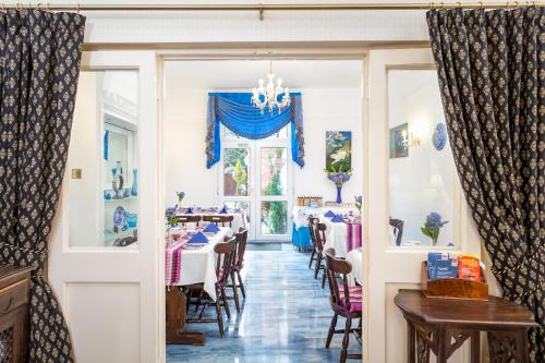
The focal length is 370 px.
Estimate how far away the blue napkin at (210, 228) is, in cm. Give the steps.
Edges: (203, 229), (219, 230)
True size ≈ 17.5 cm
Apparent size = √((219 - 203)² + (230 - 229)²) = 16 px
Distance = focal length × true size / apparent size = 370 × 17.5 / 16 = 404.7 cm
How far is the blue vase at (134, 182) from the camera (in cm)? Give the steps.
Edges: (134, 168), (134, 196)
True size ≈ 16.3 cm
Apparent size = 196 - 168 = 28 px
Distance = focal length × true size / apparent size = 370 × 16.3 / 28 = 215.4 cm
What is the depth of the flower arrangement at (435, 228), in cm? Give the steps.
Edges: (436, 211), (433, 245)
True size ≈ 20.2 cm
Apparent size = √((436 - 433)² + (245 - 211)²) = 34 px
Distance = focal length × true size / apparent size = 370 × 20.2 / 34 = 219.8 cm
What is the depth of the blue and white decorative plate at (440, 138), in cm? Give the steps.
Edges: (438, 122), (440, 151)
True size ≈ 16.9 cm
Apparent size = √((440 - 438)² + (151 - 122)²) = 29 px
Distance = focal length × true size / apparent size = 370 × 16.9 / 29 = 215.6 cm
